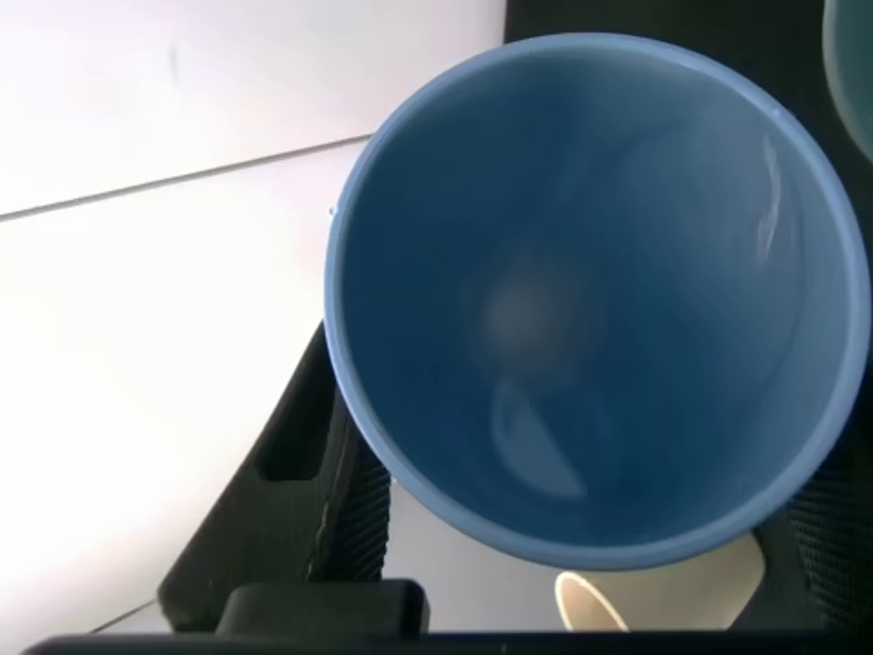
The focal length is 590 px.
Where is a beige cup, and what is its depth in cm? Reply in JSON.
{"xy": [664, 597], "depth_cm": 30.4}
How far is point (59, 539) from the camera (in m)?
0.505
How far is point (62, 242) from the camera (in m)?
0.362
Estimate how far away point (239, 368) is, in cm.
47.3
